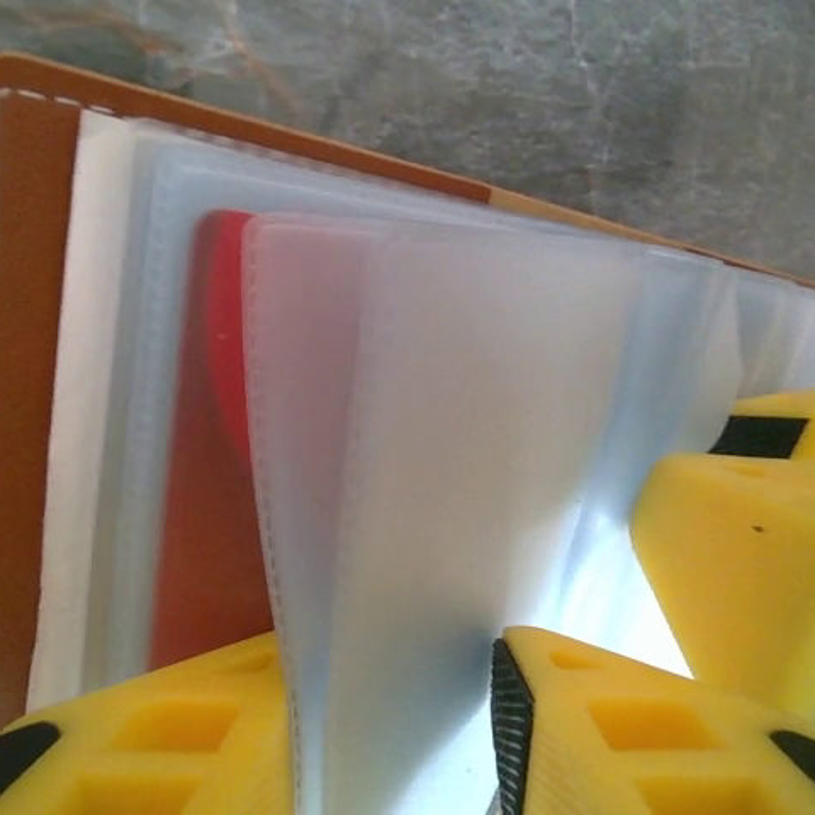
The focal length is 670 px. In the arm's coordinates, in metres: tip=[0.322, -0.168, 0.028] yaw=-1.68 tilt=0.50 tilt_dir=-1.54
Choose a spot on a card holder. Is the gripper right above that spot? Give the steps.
Card holder: at (12, 425)
Spot straight below the gripper: (406, 650)
Gap right in the picture ≈ -0.041 m
Gap up in the picture ≈ 0.039 m
Picture right, in the arm's axes = (cos(yaw), sin(yaw)) = (cos(-1.68), sin(-1.68)) = (-0.109, -0.994)
Picture up, in the arm's axes = (-sin(yaw), cos(yaw)) = (0.994, -0.109)
Move = gap right · picture right + gap up · picture up = -0.041 · (-0.109, -0.994) + 0.039 · (0.994, -0.109) = (0.043, 0.037) m
Goal = tip + move = (0.322, -0.168) + (0.043, 0.037) = (0.365, -0.131) m
Length of the move = √(0.043² + 0.037²) = 0.057 m
Lined up (within 0.02 m)? 0.057 ≥ 0.02, so no
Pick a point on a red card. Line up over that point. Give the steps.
Red card: at (204, 510)
Spot straight below the gripper: (406, 650)
Gap right in the picture ≈ -0.024 m
Gap up in the picture ≈ 0.026 m
Picture right, in the arm's axes = (cos(yaw), sin(yaw)) = (cos(-1.68), sin(-1.68)) = (-0.109, -0.994)
Picture up, in the arm's axes = (-sin(yaw), cos(yaw)) = (0.994, -0.109)
Move = gap right · picture right + gap up · picture up = -0.024 · (-0.109, -0.994) + 0.026 · (0.994, -0.109) = (0.028, 0.021) m
Goal = tip + move = (0.322, -0.168) + (0.028, 0.021) = (0.350, -0.147) m
Length of the move = √(0.028² + 0.021²) = 0.035 m
Lined up before the move (within 0.02 m)? 0.035 ≥ 0.02, so no
